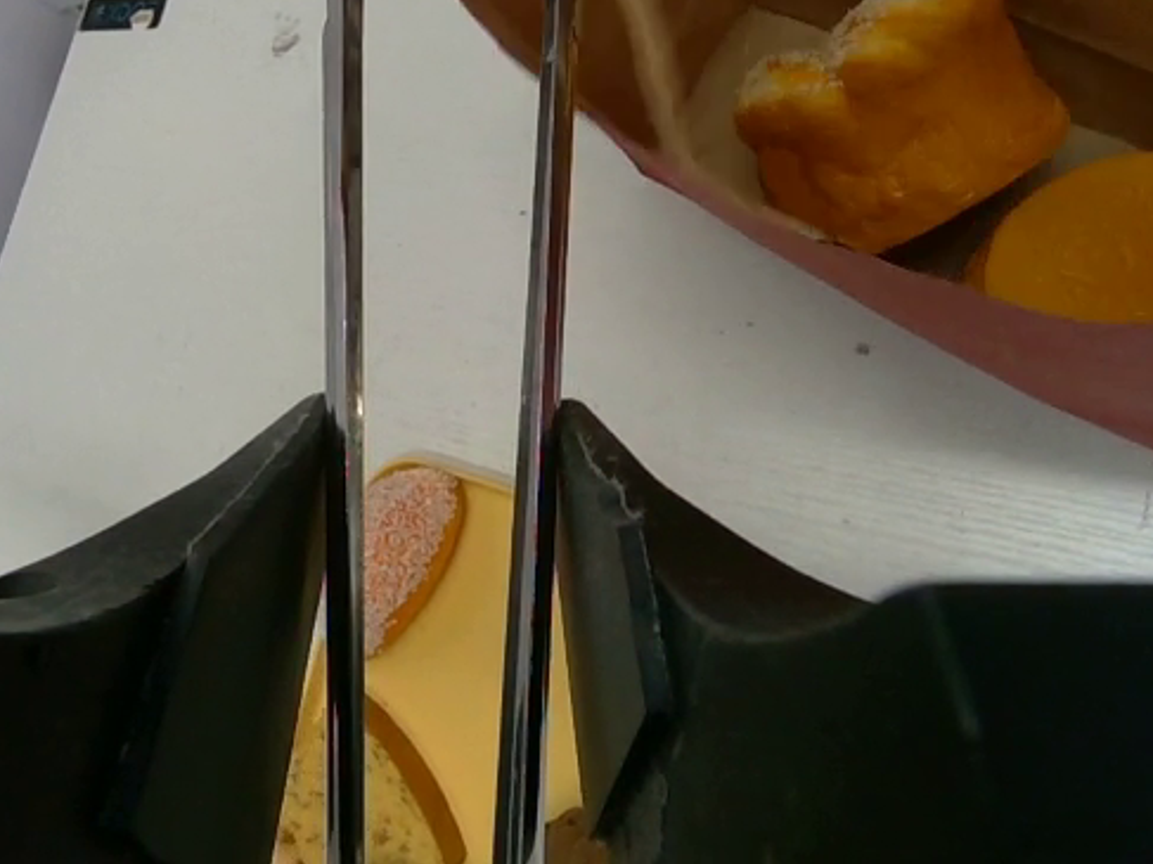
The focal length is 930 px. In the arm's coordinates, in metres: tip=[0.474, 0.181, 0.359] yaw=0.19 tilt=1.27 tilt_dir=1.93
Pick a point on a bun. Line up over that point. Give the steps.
Bun: pixel (1123, 240)
Spot straight below the gripper: (824, 566)
Error right in the image ~ 0.132 m
Error up in the image ~ 0.107 m
Image right, in the arm's axes = (cos(yaw), sin(yaw)) = (cos(0.19), sin(0.19)) = (0.982, 0.189)
Image up, in the arm's axes = (-sin(yaw), cos(yaw)) = (-0.189, 0.982)
Move = error right * image right + error up * image up = 0.132 * (0.982, 0.189) + 0.107 * (-0.189, 0.982) = (0.109, 0.130) m
Goal = tip + move = (0.474, 0.181) + (0.109, 0.130) = (0.583, 0.311) m
Length of the move = sqrt(0.109**2 + 0.130**2) = 0.170 m
Lined up already (within 0.02 m)? 0.170 >= 0.02, so no
